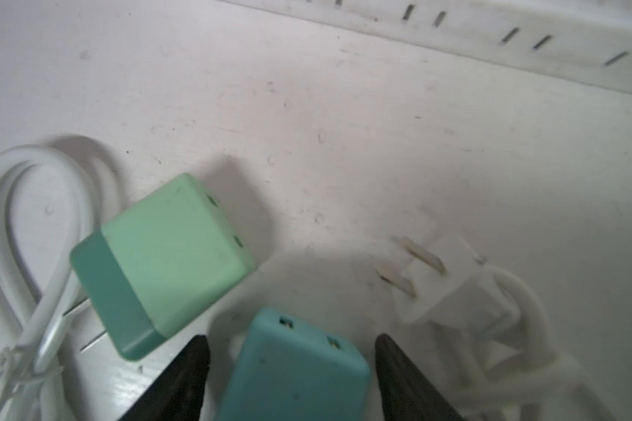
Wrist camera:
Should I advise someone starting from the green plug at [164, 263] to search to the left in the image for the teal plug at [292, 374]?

no

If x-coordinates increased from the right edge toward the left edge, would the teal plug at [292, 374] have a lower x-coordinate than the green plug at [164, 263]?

yes

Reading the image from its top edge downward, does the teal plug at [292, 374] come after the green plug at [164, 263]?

yes

